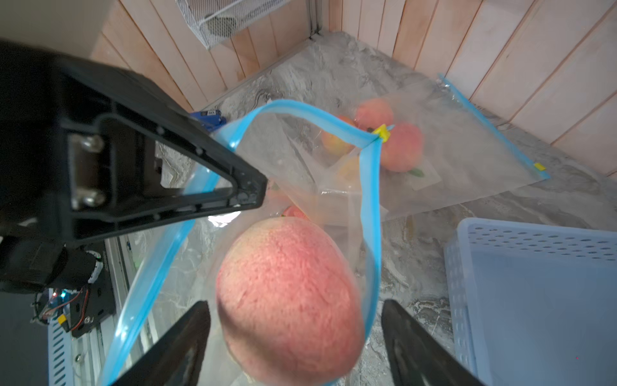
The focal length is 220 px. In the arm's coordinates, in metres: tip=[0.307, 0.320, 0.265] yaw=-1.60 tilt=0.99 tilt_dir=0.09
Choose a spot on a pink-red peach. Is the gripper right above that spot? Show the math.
Pink-red peach: pixel (287, 300)
Spot straight below the gripper: (297, 313)
Offset right in the picture: about -0.001 m
Offset up in the picture: about 0.004 m
Picture right, in the arm's axes = (cos(yaw), sin(yaw)) = (cos(-1.60), sin(-1.60)) = (-0.029, -1.000)
Picture up, in the arm's axes = (-sin(yaw), cos(yaw)) = (1.000, -0.029)
Move = offset right * picture right + offset up * picture up = -0.001 * (-0.029, -1.000) + 0.004 * (1.000, -0.029) = (0.004, 0.001) m
Goal = tip + move = (0.307, 0.320) + (0.004, 0.001) = (0.311, 0.321) m
Distance to move = sqrt(0.004^2 + 0.001^2) = 0.004 m
Lined up (within 0.02 m)? 0.004 < 0.02, so yes
